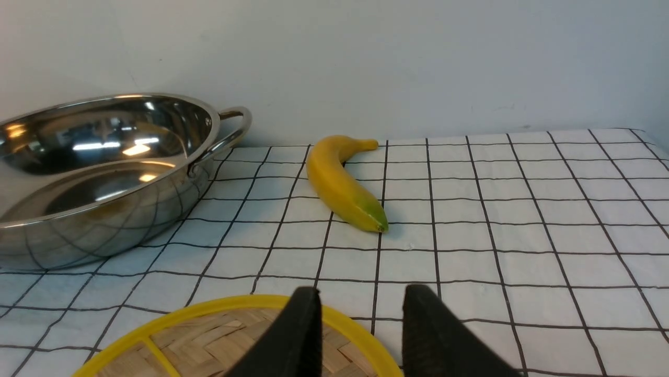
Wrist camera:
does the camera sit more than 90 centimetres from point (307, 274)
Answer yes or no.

No.

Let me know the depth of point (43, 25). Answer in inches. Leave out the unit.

21.1

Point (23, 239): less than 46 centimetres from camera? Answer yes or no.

Yes.

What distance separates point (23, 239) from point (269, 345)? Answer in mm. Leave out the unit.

366

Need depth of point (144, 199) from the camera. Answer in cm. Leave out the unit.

39.7

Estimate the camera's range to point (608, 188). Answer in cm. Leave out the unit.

46.5

